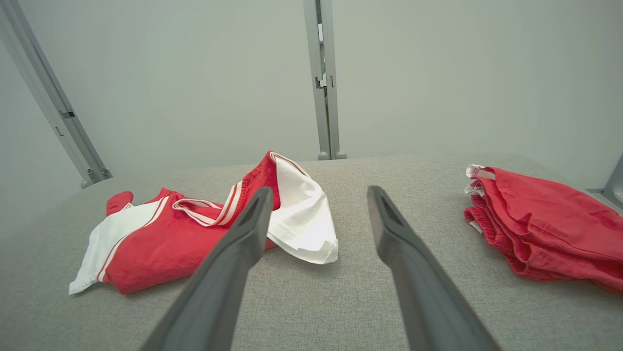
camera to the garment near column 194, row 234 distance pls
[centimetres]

32.2 cm.

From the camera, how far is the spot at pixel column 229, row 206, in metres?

0.317 m.

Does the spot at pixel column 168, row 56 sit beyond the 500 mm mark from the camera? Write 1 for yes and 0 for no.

1

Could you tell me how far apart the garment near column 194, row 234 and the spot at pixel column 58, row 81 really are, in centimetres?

107.8 cm.

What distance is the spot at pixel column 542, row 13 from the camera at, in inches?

24.4 in.

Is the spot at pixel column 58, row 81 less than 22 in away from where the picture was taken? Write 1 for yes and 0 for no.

0

